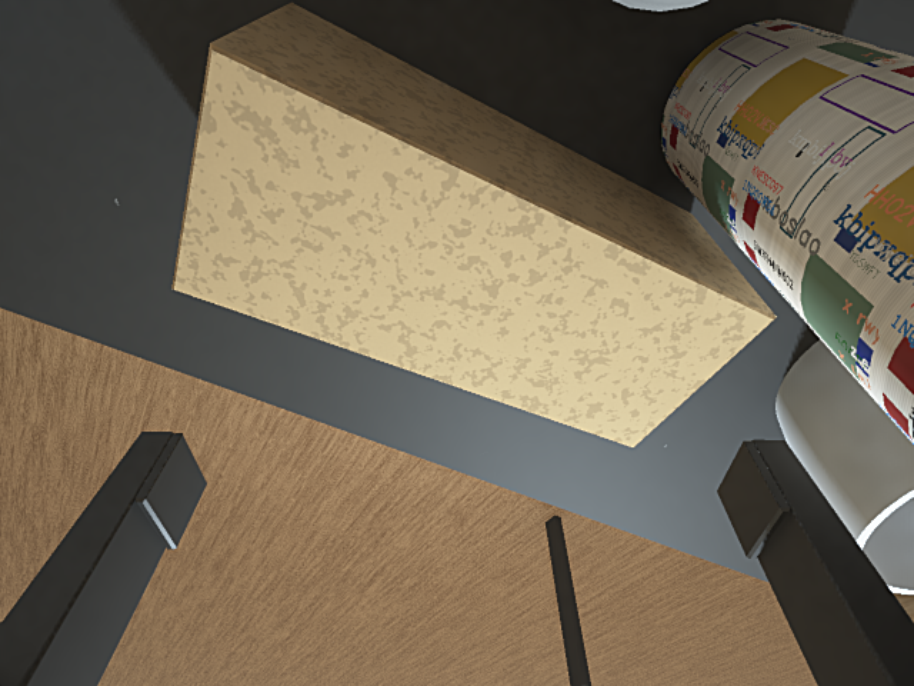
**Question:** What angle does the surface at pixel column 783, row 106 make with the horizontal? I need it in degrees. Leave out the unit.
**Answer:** 90

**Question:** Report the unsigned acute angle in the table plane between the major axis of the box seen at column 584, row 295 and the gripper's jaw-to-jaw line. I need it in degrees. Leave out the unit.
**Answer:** 26

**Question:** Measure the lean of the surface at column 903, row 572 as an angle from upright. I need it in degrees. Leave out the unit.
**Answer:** 1

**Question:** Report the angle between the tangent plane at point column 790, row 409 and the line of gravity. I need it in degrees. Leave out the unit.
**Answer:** 8

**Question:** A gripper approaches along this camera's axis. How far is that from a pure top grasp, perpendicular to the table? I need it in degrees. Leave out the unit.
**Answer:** 40

